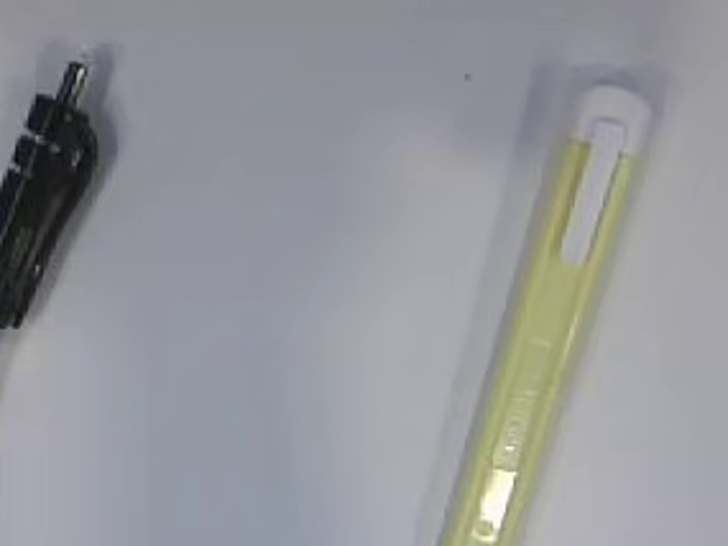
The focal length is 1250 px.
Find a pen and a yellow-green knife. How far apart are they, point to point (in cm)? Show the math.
Pen: at (54, 162), depth ≈ 26.3 cm
Yellow-green knife: at (570, 251), depth ≈ 26.1 cm
Difference across the image ≈ 10.9 cm
Depth difference = 26.3 - 26.1 = 0.2 cm
Straight-line distance = sqrt(difference across the image^2 + depth difference^2) = sqrt(10.9^2 + 0.2^2) = 10.9 cm
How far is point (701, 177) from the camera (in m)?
0.27
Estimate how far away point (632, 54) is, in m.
0.26
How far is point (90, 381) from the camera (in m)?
0.28
